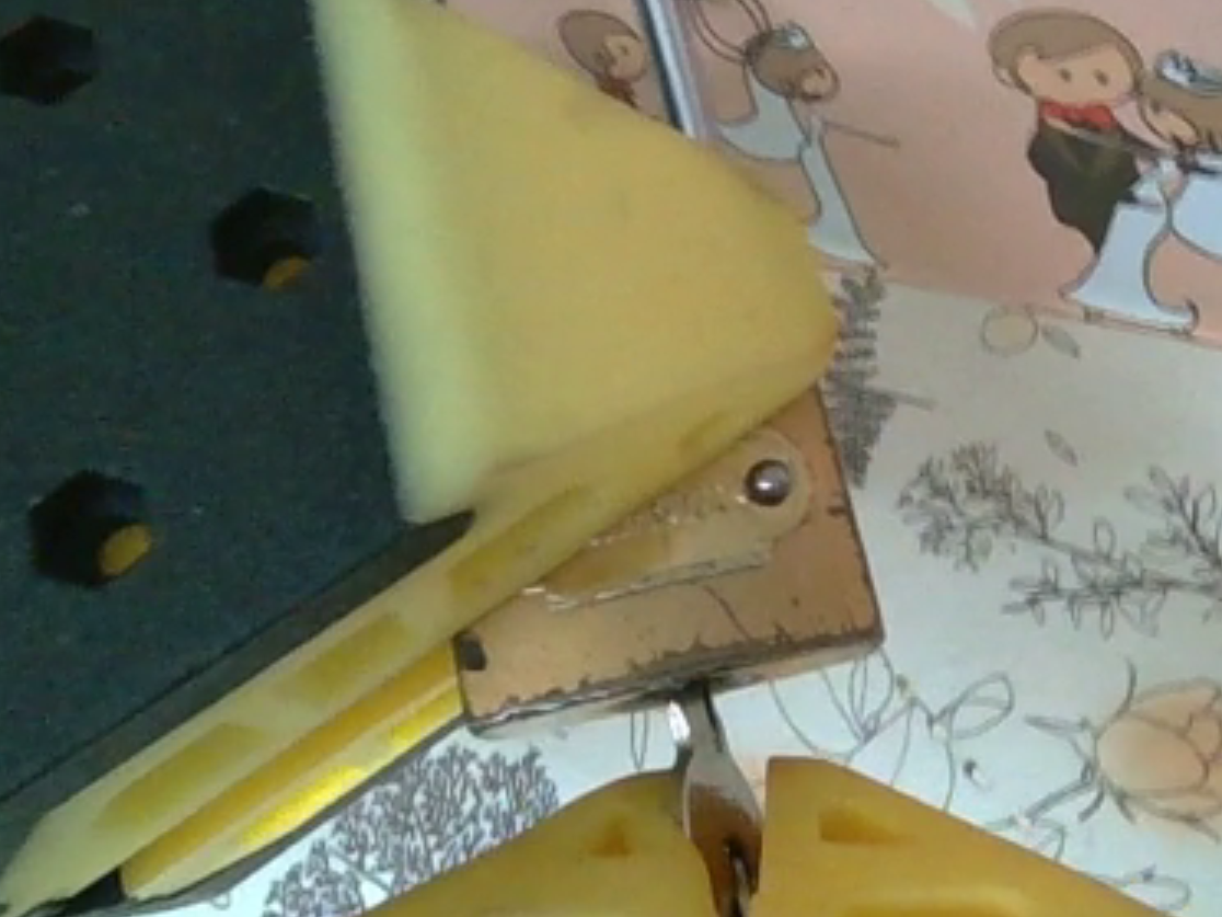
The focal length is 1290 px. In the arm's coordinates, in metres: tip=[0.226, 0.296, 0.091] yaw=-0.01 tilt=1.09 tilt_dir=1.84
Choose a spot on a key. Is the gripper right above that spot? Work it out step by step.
Key: at (704, 757)
Spot straight below the gripper: (735, 846)
Error right in the image ≈ 0.002 m
Error up in the image ≈ 0.004 m
Image right, in the arm's axes = (cos(yaw), sin(yaw)) = (cos(-0.01), sin(-0.01)) = (1.000, -0.010)
Image up, in the arm's axes = (-sin(yaw), cos(yaw)) = (0.010, 1.000)
Move = error right × image right + error up × image up = 0.002 × (1.000, -0.010) + 0.004 × (0.010, 1.000) = (0.002, 0.004) m
Target = tip + move = (0.226, 0.296) + (0.002, 0.004) = (0.228, 0.300) m
Length of the move = √(0.002² + 0.004²) = 0.004 m
Lined up (within 0.02 m)? 0.004 < 0.02, so yes
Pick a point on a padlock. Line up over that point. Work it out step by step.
Padlock: at (661, 593)
Spot straight below the gripper: (735, 846)
Error right in the image ≈ 0.004 m
Error up in the image ≈ 0.013 m
Image right, in the arm's axes = (cos(yaw), sin(yaw)) = (cos(-0.01), sin(-0.01)) = (1.000, -0.010)
Image up, in the arm's axes = (-sin(yaw), cos(yaw)) = (0.010, 1.000)
Move = error right × image right + error up × image up = 0.004 × (1.000, -0.010) + 0.013 × (0.010, 1.000) = (0.004, 0.013) m
Target = tip + move = (0.226, 0.296) + (0.004, 0.013) = (0.230, 0.309) m
Length of the move = √(0.004² + 0.013²) = 0.014 m
Lined up before moving (within 0.02 m)? 0.014 < 0.02, so yes
